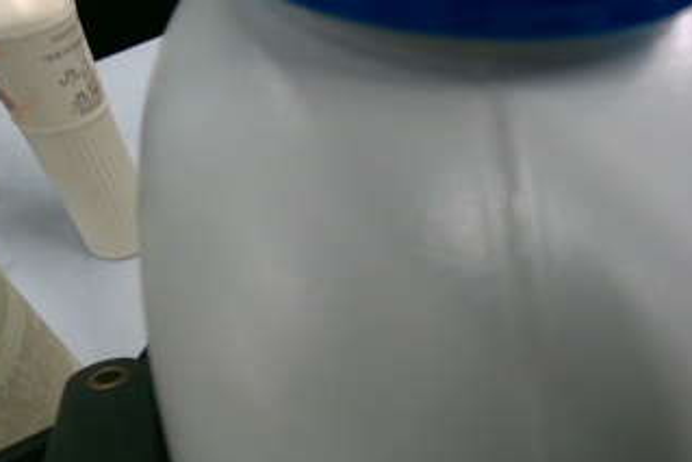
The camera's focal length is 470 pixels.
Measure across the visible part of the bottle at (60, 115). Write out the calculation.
Actual span ≈ 4.9 cm
Opposite edges: (26, 137), (104, 89)
Span in the image = √((104 − 26)² + (137 − 89)²) = 92 px
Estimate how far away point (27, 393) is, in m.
0.159
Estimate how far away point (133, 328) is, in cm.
30.8
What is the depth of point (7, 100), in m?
0.242
